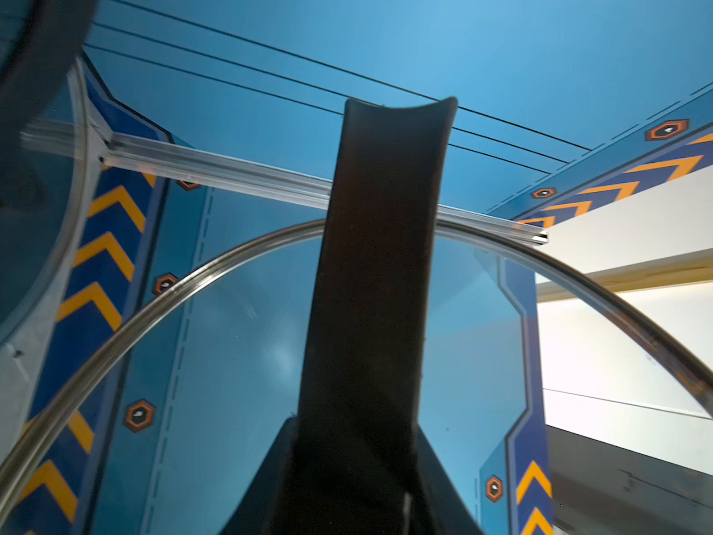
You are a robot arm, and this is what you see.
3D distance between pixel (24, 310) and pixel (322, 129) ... 40.0 centimetres
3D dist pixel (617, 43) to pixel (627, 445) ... 185.6 centimetres
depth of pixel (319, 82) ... 39.0 centimetres
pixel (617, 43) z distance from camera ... 31.7 centimetres
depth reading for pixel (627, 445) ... 147.1 centimetres
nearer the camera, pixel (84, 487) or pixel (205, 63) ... pixel (205, 63)
